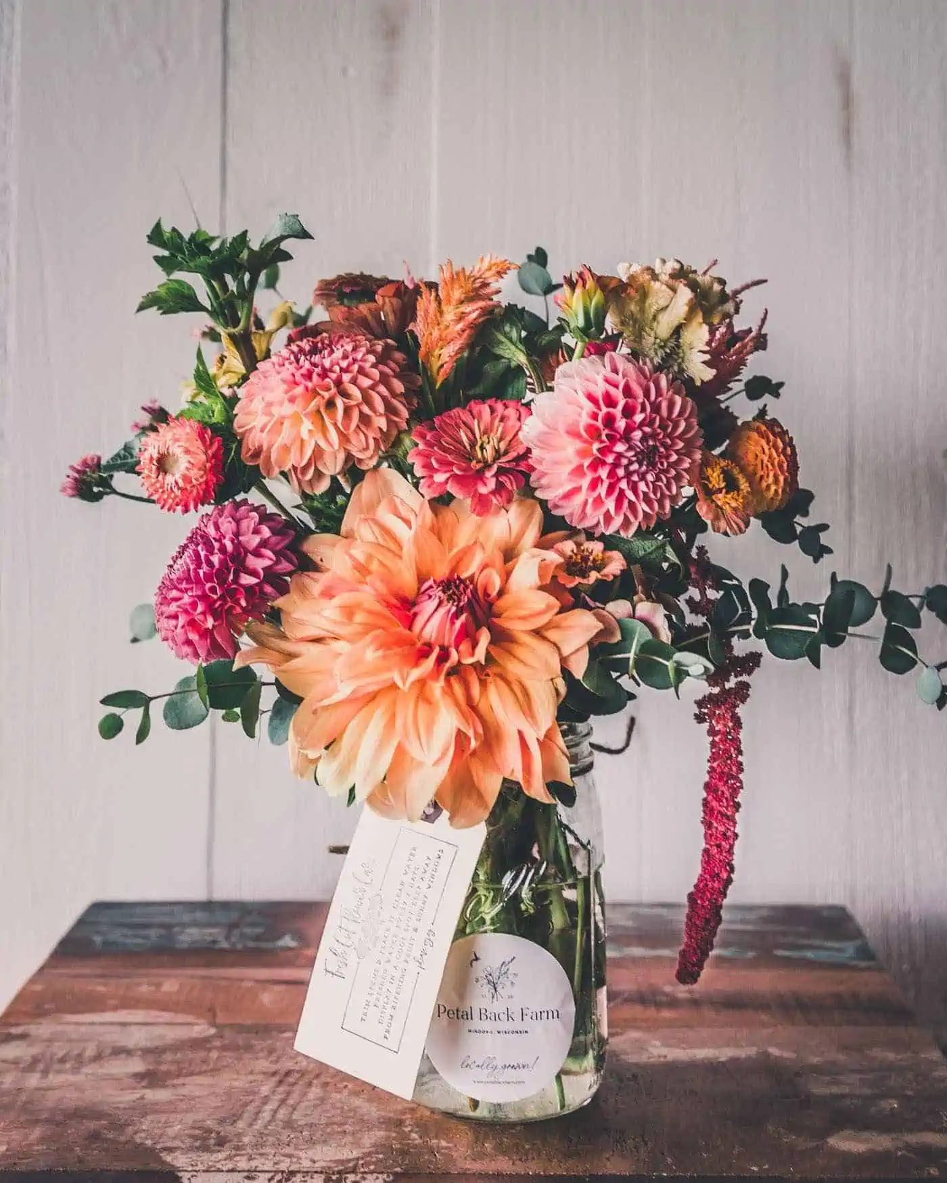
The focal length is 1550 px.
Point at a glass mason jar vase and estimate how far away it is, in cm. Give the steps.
Position in the image: (525, 964)
Opposite edges: (496, 1121), (574, 723)
Span in the image = √((574 − 496)² + (1121 − 723)²) = 406 px
Physical span ≈ 18.3 cm
Distance = focal length × physical span / span in the image = 1550 × 18.3 / 406 = 69.9 cm
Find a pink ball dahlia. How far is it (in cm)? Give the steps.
Position in the image: (613, 445)
Opposite edges: (599, 357), (625, 535)
Span in the image = √((625 − 599)² + (535 − 357)²) = 180 px
Physical span ≈ 7.2 cm
Distance = focal length × physical span / span in the image = 1550 × 7.2 / 180 = 62.0 cm
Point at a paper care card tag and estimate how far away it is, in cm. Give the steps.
Position in the image: (386, 948)
Opposite edges: (350, 1073), (424, 823)
Span in the image = √((424 − 350)² + (1073 − 823)²) = 261 px
Physical span ≈ 11.7 cm
Distance = focal length × physical span / span in the image = 1550 × 11.7 / 261 = 69.5 cm
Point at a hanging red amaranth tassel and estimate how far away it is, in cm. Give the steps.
Position in the image: (715, 789)
Opposite edges: (690, 984), (705, 551)
Span in the image = √((705 − 690)² + (984 − 551)²) = 433 px
Physical span ≈ 19.2 cm
Distance = focal length × physical span / span in the image = 1550 × 19.2 / 433 = 68.7 cm
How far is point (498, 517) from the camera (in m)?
0.65
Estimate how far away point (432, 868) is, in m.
0.69
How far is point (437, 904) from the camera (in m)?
0.69
